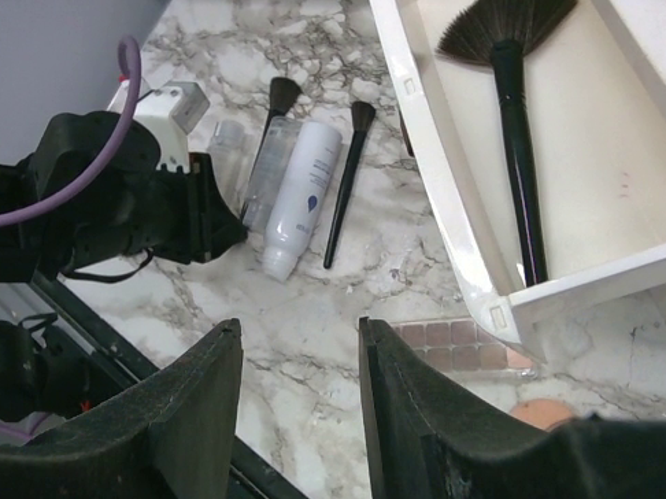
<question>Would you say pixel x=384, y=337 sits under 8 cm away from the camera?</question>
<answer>no</answer>
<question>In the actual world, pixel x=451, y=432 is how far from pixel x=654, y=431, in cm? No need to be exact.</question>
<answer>roughly 4 cm</answer>
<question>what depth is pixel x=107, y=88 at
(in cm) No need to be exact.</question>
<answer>roughly 81 cm</answer>
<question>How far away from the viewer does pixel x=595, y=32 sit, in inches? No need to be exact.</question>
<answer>roughly 12 in</answer>
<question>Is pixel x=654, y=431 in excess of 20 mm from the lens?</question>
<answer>yes</answer>
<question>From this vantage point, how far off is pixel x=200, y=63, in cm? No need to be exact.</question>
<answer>roughly 70 cm</answer>
